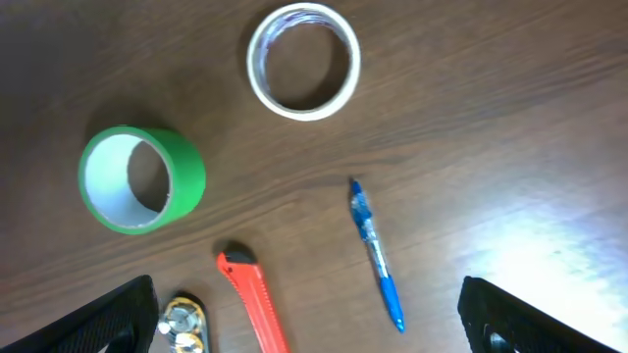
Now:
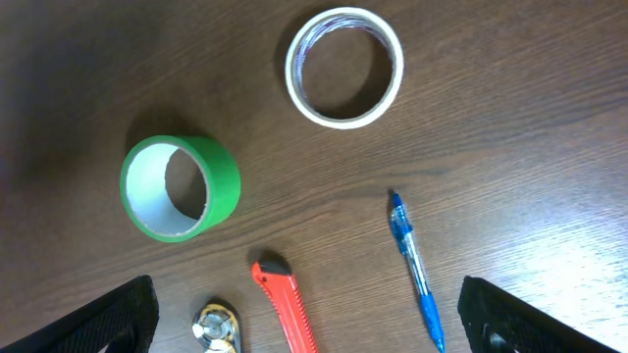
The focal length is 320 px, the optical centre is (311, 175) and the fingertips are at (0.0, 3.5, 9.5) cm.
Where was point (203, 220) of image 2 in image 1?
[166, 211]
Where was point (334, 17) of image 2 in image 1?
[294, 11]
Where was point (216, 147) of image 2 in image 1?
[179, 139]
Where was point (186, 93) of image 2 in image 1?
[149, 84]
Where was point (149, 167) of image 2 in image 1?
[110, 159]
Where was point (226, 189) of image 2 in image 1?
[190, 180]
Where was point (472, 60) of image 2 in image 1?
[423, 56]
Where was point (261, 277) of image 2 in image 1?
[227, 267]
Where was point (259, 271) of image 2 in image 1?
[224, 261]
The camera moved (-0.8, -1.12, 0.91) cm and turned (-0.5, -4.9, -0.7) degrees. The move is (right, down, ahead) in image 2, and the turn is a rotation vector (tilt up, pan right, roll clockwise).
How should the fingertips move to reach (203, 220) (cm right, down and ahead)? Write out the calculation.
Match in image 1: (166, 211)
Lens distortion: small
Corrected for the turn = (166, 211) rotated by (0.5, 4.9, 0.7) degrees = (198, 205)
Disparity in y = 205 − 220 = -15 px
Pixels from centre = 205 − 175 = 30 px
Depth = (focal length × move down − pixels from centre × move ahead) ÷ disparity = (320 × (-1.12) − 30 × 0.91) ÷ (-15) = (-358.4 − 27.3) ÷ (-15) = -385.7 ÷ (-15) = 25.7 cm
Right of the camera = (x − centre x) × depth ÷ focal length = (203 − 311) × 25.7 ÷ 320 = -8.7 cm
Down from the camera = (y − centre y) × depth ÷ focal length = (220 − 175) × 25.7 ÷ 320 = 3.6 cm
Offset = (right, down, depth) − fingertips = (-8.7, 3.6, 25.7) − (0.0, 3.5, 9.5) = (-8.7, 0.1, 16.2) cm
Between the fingers? no
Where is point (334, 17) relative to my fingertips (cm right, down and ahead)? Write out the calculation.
Match in image 1: (294, 11)
Lens distortion: small
Corrected for the turn = (294, 11) rotated by (0.5, 4.9, 0.7) degrees = (323, 8)
Disparity in x = 323 − 334 = -11 px
Pixels from centre = 323 − 311 = 12 px
Depth = (focal length × move right − pixels from centre × move ahead) ÷ disparity = (320 × (-0.8) − 12 × 0.91) ÷ (-11) = (-256 − 10.92) ÷ (-11) = -266.92 ÷ (-11) = 24.3 cm
Right of the camera = (x − centre x) × depth ÷ focal length = (334 − 311) × 24.3 ÷ 320 = 1.7 cm
Down from the camera = (y − centre y) × depth ÷ focal length = (17 − 175) × 24.3 ÷ 320 = -12.0 cm
Offset = (right, down, depth) − fingertips = (1.7, -12.0, 24.3) − (0.0, 3.5, 9.5) = (1.7, -15.5, 14.8) cm
Between the fingers? no
